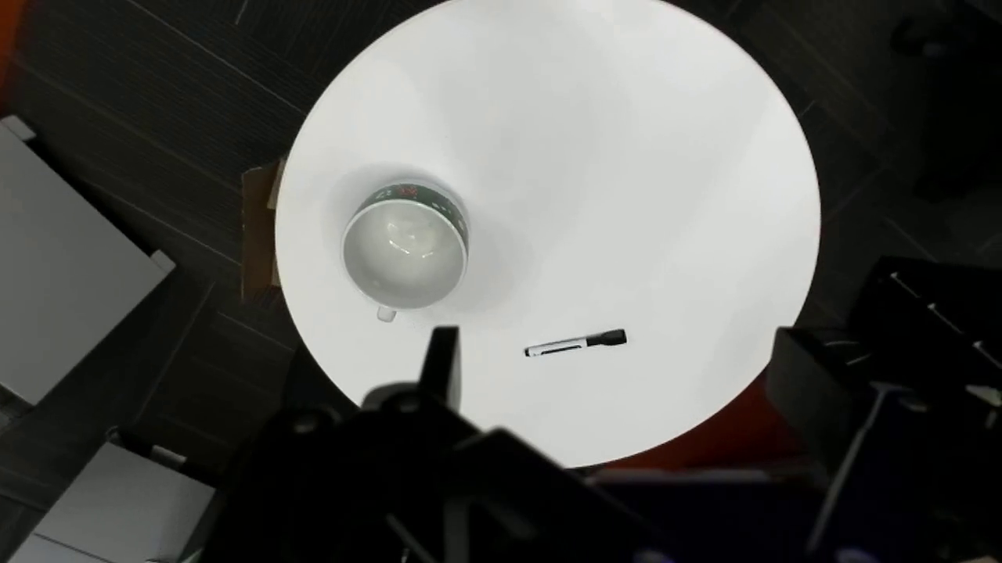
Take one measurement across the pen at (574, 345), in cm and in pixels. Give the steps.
Actual span ≈ 12.3 cm
Endpoints: (526, 355), (625, 335)
Span in the image = √((625 − 526)² + (355 − 335)²) = 101 px
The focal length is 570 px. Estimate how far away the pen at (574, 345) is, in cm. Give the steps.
Depth = focal length × actual span / span in the image = 570 × 12.3 / 101 = 69.4 cm
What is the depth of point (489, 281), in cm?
65.5
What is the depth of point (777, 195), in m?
0.61
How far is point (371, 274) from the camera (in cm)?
58.7
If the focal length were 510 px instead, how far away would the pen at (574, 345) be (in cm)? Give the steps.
Depth = focal length × actual span / span in the image = 510 × 12.3 / 101 = 62.1 cm
